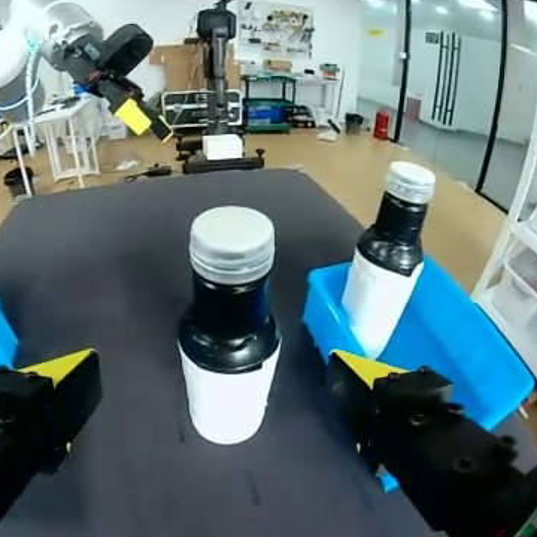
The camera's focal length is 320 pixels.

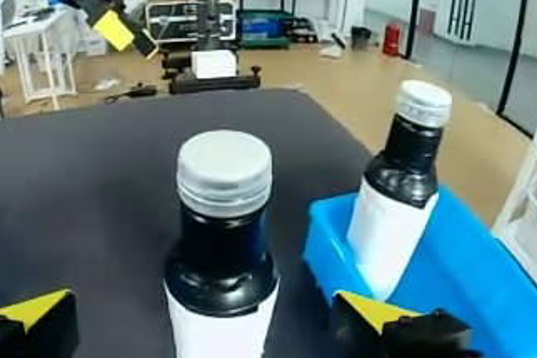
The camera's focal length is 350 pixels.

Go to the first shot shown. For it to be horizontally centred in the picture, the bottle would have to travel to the left.
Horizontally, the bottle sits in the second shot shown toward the right.
